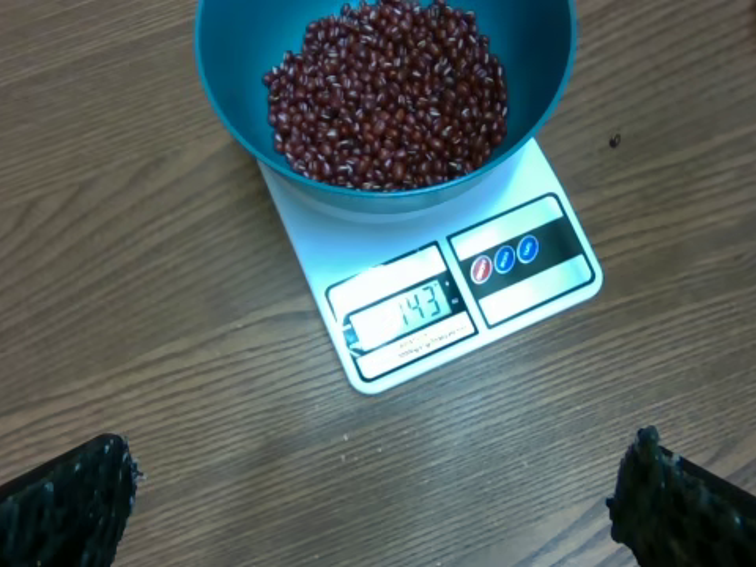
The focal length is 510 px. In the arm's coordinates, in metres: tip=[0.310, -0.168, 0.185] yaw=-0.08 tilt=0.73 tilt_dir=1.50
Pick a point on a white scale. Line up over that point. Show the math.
White scale: pixel (435, 281)
Spot straight below the gripper: (385, 441)
Error right in the image ≈ 0.026 m
Error up in the image ≈ 0.084 m
Image right, in the arm's axes = (cos(yaw), sin(yaw)) = (cos(-0.08), sin(-0.08)) = (0.997, -0.080)
Image up, in the arm's axes = (-sin(yaw), cos(yaw)) = (0.080, 0.997)
Move = error right × image right + error up × image up = 0.026 × (0.997, -0.080) + 0.084 × (0.080, 0.997) = (0.033, 0.082) m
Target = tip + move = (0.310, -0.168) + (0.033, 0.082) = (0.343, -0.086) m
Length of the move = √(0.033² + 0.082²) = 0.088 m
Lined up to begin with (within 0.02 m)? 0.088 ≥ 0.02, so no
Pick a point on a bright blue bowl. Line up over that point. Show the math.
Bright blue bowl: pixel (246, 30)
Spot straight below the gripper: (385, 441)
Error right in the image ≈ -0.071 m
Error up in the image ≈ 0.200 m
Image right, in the arm's axes = (cos(yaw), sin(yaw)) = (cos(-0.08), sin(-0.08)) = (0.997, -0.080)
Image up, in the arm's axes = (-sin(yaw), cos(yaw)) = (0.080, 0.997)
Move = error right × image right + error up × image up = -0.071 × (0.997, -0.080) + 0.200 × (0.080, 0.997) = (-0.055, 0.205) m
Target = tip + move = (0.310, -0.168) + (-0.055, 0.205) = (0.255, 0.037) m
Length of the move = √((-0.055)² + 0.205²) = 0.212 m
Lined up to begin with (within 0.02 m)? 0.212 ≥ 0.02, so no
